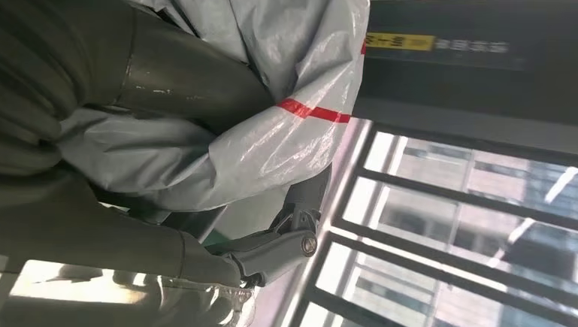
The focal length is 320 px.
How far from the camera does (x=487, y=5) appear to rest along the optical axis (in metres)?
0.337

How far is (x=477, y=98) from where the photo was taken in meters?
0.294

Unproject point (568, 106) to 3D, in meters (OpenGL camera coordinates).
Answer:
(0.231, 0.047, -0.267)

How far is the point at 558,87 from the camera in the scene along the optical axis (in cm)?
27.6

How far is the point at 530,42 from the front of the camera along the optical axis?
0.303 meters

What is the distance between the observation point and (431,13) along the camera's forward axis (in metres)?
0.354

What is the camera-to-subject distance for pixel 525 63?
295 millimetres

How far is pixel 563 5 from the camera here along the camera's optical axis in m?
0.311

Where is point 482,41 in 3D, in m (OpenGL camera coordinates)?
(0.190, 0.120, -0.319)

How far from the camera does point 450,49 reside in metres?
0.325

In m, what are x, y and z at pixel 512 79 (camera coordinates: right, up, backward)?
(0.202, 0.076, -0.292)

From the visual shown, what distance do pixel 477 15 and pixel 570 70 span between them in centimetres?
10.3

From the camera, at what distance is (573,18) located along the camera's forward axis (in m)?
0.301
